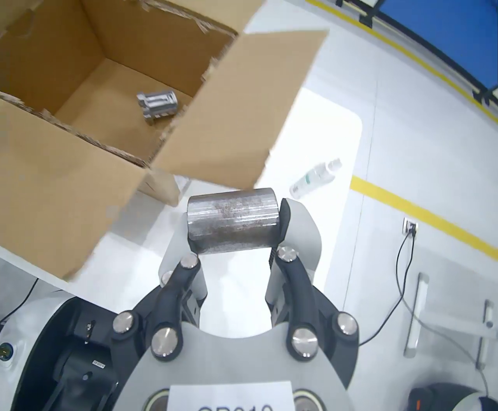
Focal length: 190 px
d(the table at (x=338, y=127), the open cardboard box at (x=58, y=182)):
52.5 cm.
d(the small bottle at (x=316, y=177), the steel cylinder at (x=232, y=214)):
24.1 cm.
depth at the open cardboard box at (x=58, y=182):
17.1 cm.
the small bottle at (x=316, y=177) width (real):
3.3 cm.
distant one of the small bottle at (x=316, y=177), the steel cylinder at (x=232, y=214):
The small bottle.
